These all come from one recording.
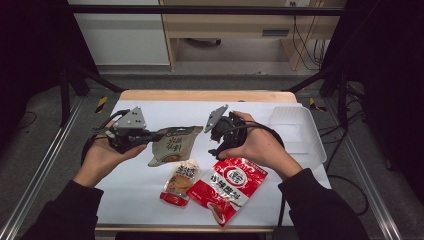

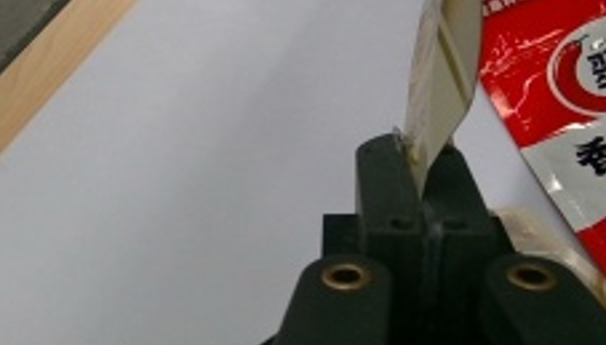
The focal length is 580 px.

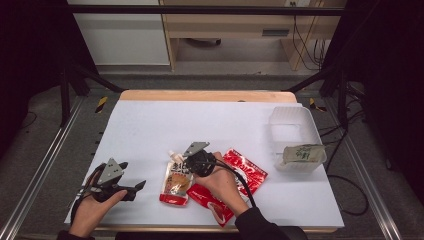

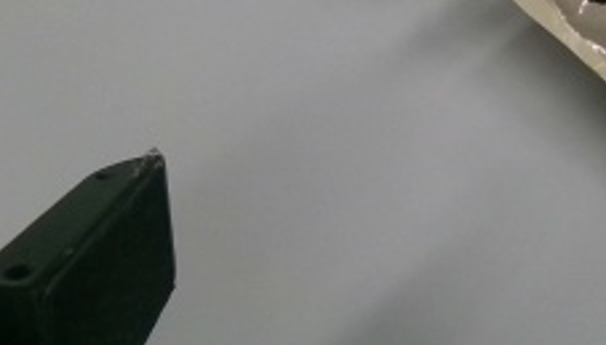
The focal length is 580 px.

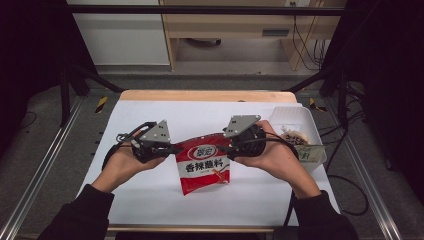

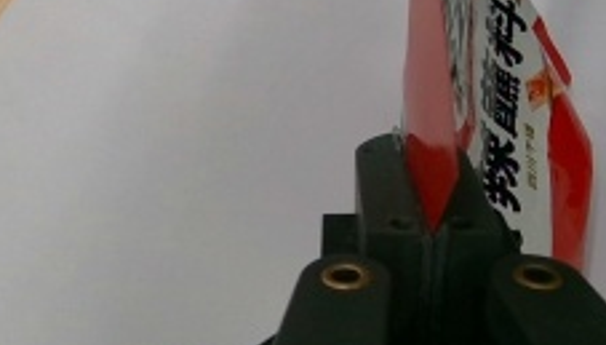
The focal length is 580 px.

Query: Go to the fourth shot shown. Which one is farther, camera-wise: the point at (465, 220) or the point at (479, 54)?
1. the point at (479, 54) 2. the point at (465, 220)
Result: 1
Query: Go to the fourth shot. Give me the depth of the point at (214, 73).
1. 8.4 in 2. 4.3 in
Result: 1
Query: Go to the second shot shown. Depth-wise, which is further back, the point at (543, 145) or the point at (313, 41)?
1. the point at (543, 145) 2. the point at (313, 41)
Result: 2
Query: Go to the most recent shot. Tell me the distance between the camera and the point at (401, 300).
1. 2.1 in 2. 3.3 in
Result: 2
